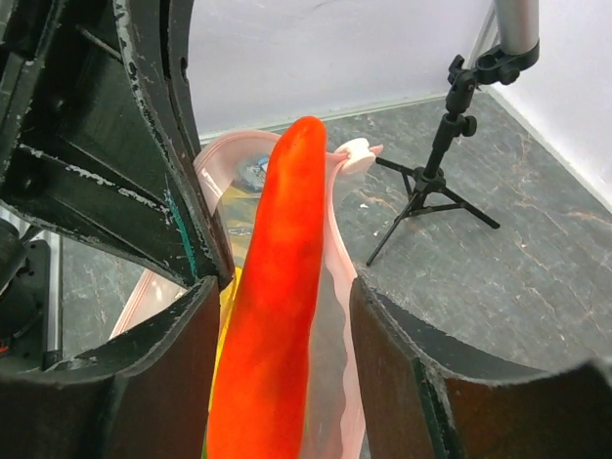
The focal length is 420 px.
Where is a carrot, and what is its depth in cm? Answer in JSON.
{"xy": [258, 409], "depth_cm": 14.3}
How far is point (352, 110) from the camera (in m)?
0.69
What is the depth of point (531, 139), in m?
0.66
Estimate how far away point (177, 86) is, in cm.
14.1
